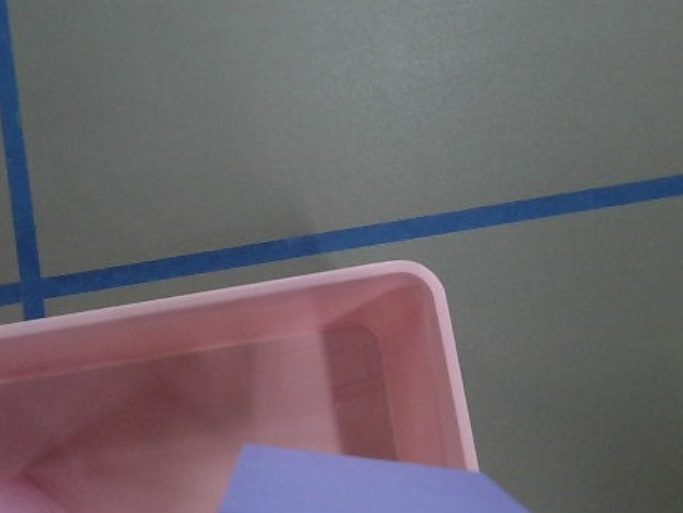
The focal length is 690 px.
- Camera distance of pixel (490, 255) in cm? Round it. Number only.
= 33
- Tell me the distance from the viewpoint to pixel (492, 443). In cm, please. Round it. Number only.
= 32
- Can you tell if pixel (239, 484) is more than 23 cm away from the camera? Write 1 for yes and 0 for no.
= 0
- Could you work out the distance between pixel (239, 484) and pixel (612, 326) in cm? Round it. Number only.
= 26
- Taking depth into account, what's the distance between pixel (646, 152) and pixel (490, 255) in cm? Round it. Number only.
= 9
